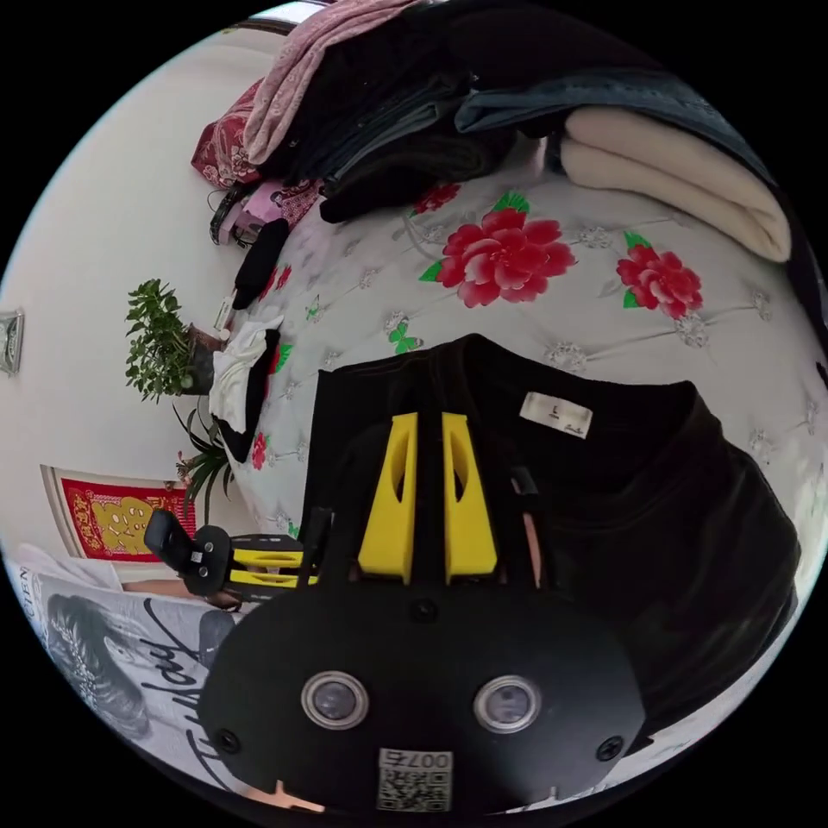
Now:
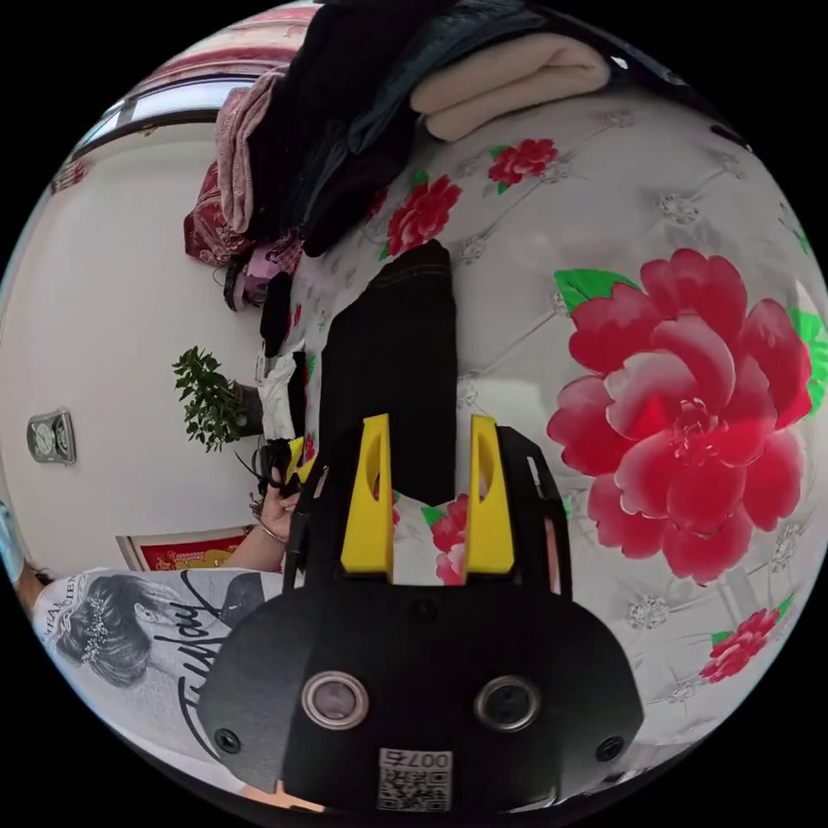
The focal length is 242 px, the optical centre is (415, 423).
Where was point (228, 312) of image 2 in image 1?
[208, 243]
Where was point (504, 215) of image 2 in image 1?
[621, 344]
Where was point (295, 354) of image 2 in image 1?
[268, 333]
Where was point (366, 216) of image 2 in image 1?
[417, 205]
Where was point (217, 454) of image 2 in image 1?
[153, 404]
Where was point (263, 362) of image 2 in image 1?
[228, 311]
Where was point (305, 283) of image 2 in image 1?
[305, 245]
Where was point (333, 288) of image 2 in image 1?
[340, 275]
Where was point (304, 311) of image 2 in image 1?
[292, 278]
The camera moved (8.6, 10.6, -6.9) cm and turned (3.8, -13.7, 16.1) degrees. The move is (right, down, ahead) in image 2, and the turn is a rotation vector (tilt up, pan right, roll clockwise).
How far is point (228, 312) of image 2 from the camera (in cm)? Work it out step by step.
Match in image 1: (208, 243)
Lens distortion: too large to triangulate
Estimated depth: about 106.8 cm
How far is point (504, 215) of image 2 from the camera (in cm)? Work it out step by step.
Match in image 1: (621, 344)
Lens distortion: too large to triangulate
Estimated depth: about 18.2 cm
